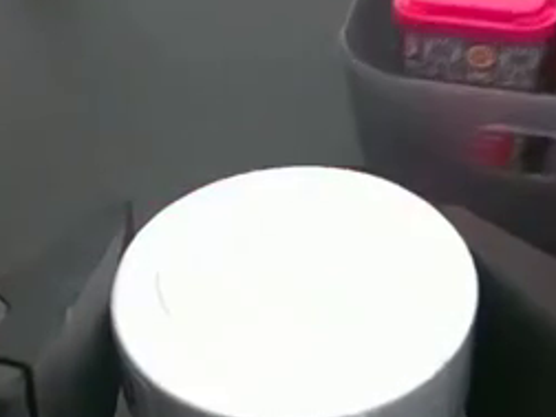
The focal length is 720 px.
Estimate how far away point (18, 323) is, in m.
0.066
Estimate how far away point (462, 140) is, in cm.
19.6
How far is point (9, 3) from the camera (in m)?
0.435
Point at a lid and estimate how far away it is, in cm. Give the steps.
Pixel: (294, 292)
Edges: (115, 333), (468, 333)
Span in pixels = 468 - 115 = 353 px
Real span ≈ 3.8 cm
Distance from the camera = focal length * real span / span in pixels = 720 * 3.8 / 353 = 7.8 cm
